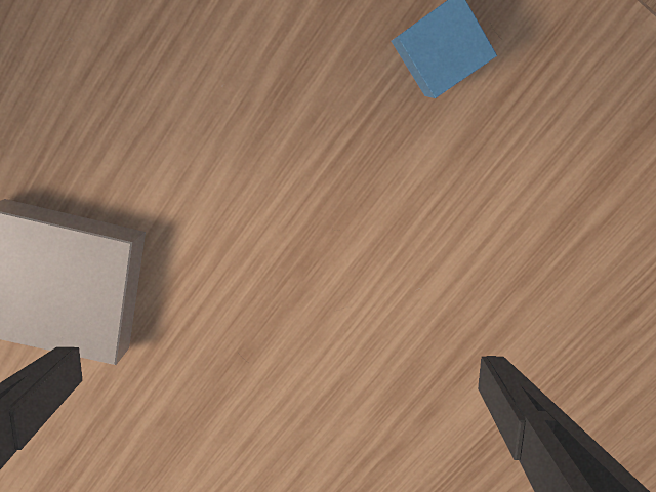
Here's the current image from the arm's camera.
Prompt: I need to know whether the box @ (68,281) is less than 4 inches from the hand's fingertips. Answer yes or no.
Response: no

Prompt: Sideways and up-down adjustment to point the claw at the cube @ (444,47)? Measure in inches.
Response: right 2.3 inches, then up 3.1 inches

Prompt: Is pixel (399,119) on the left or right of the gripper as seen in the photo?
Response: right

